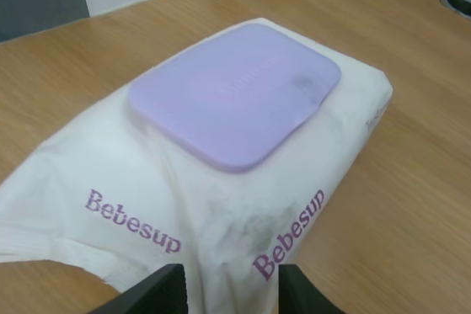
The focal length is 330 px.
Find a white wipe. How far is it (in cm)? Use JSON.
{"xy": [110, 200], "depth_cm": 13.1}
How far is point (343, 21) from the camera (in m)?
0.38
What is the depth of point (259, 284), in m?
0.13
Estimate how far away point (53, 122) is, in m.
0.22
